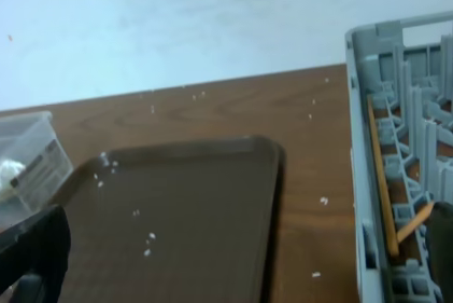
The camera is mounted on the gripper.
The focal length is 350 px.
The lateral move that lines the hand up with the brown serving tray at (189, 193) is 7.3 cm left.
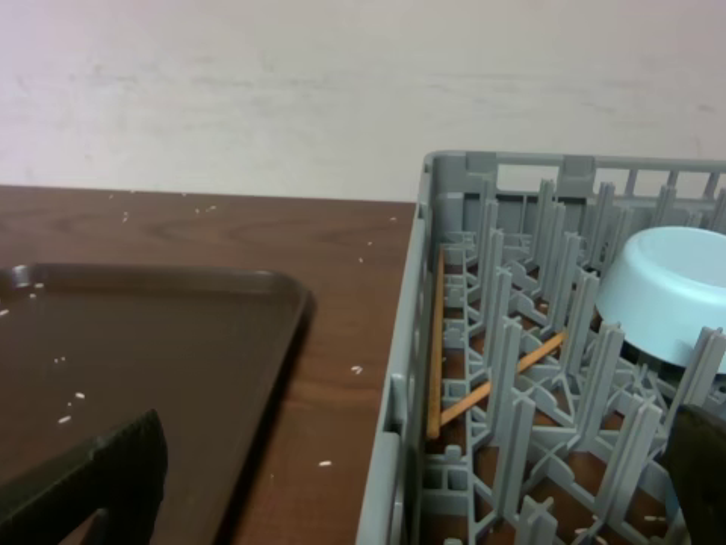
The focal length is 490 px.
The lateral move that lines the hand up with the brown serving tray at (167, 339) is 19.7 cm left.
